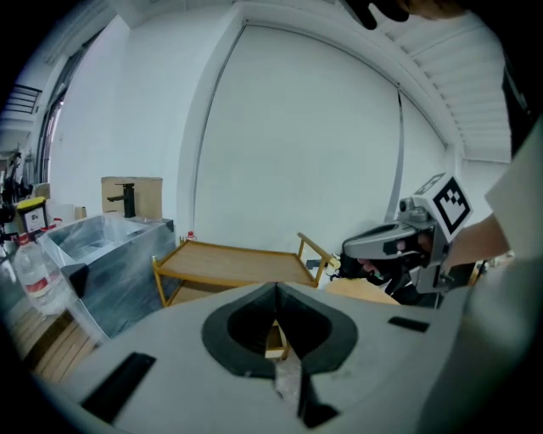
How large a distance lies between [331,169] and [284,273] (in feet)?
2.438

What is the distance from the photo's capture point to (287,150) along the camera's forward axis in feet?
2.431

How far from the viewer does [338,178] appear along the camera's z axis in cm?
84.0

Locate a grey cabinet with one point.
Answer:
(109,254)

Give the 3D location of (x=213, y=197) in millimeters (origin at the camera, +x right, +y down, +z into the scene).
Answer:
(-360, -129, 731)

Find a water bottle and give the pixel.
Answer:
(29, 275)

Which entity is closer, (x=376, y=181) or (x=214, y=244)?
(x=214, y=244)

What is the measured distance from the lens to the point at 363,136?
79.5 cm

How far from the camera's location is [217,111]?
61.2 cm

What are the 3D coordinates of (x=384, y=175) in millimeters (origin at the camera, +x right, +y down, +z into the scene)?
(1023, -394, 910)

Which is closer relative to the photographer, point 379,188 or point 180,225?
point 180,225

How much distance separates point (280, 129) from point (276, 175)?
0.302 m

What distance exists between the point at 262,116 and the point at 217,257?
0.848 meters

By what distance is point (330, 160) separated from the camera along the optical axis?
2.626 feet

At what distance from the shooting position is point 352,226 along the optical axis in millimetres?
961

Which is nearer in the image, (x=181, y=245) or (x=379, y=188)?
(x=181, y=245)

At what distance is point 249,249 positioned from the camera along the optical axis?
69.6cm

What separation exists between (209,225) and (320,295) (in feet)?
2.674

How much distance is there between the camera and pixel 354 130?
2.533ft
